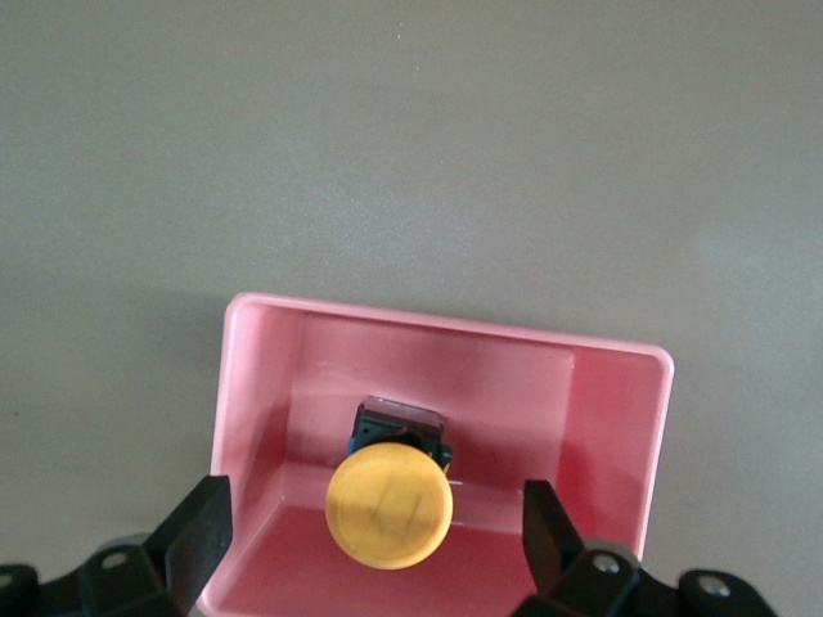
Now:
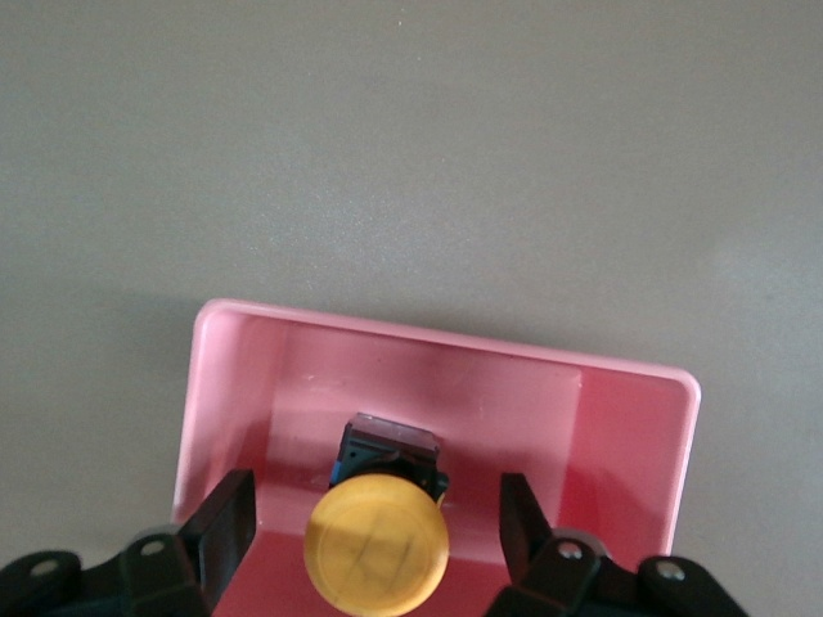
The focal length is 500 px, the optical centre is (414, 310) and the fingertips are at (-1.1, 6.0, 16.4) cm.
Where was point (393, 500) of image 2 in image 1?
[403, 464]
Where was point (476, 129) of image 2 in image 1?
[472, 132]
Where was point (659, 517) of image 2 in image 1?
[638, 484]
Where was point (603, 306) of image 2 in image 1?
[593, 293]
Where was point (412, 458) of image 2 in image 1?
[419, 432]
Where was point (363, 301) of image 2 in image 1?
[371, 293]
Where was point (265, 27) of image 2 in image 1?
[274, 43]
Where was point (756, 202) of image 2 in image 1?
[734, 193]
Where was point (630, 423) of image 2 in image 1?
[615, 398]
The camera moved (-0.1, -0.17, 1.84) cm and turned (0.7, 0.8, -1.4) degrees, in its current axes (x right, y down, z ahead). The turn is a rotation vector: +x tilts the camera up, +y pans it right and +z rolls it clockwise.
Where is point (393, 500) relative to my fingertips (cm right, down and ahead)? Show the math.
Match in image 1: (403, 464)
Lens distortion: small
Without the rotation = (403, 464) rotated by (-0.7, -0.8, 1.4) degrees = (392, 470)
Disparity in y = 470 − 500 = -30 px
Pixels from centre = 470 − 310 = 160 px
Depth = (focal length × move down − pixels from centre × move ahead) ÷ disparity = (500 × (-0.17) − 160 × 1.84) ÷ (-30) = (-85 − 294.4) ÷ (-30) = -379.4 ÷ (-30) = 12.6 cm
Right of the camera = (x − centre x) × depth ÷ focal length = (393 − 414) × 12.6 ÷ 500 = -0.5 cm
Down from the camera = (y − centre y) × depth ÷ focal length = (500 − 310) × 12.6 ÷ 500 = 4.8 cm
Offset = (right, down, depth) − fingertips = (-0.5, 4.8, 12.6) − (-1.1, 6.0, 16.4) = (0.6, -1.2, -3.8) cm
If I closed now, would that point be between the fingertips? maybe
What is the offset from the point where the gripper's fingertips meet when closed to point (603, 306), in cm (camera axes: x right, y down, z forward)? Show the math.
Match in image 1: (593, 293)
Lens distortion: small
Without the rotation = (593, 293) rotated by (-0.7, -0.8, 1.4) degrees = (585, 303)
Disparity in x = 585 − 603 = -18 px
Pixels from centre = 585 − 414 = 171 px
Depth = (focal length × move right − pixels from centre × move ahead) ÷ disparity = (500 × (-0.1) − 171 × 1.84) ÷ (-18) = (-50 − 314.64) ÷ (-18) = -364.64 ÷ (-18) = 20.3 cm
Right of the camera = (x − centre x) × depth ÷ focal length = (603 − 414) × 20.3 ÷ 500 = 7.7 cm
Down from the camera = (y − centre y) × depth ÷ focal length = (306 − 310) × 20.3 ÷ 500 = -0.2 cm
Offset = (right, down, depth) − fingertips = (7.7, -0.2, 20.3) − (-1.1, 6.0, 16.4) = (8.8, -6.2, 3.9) cm
If I closed now, would that point be between the fingertips? no
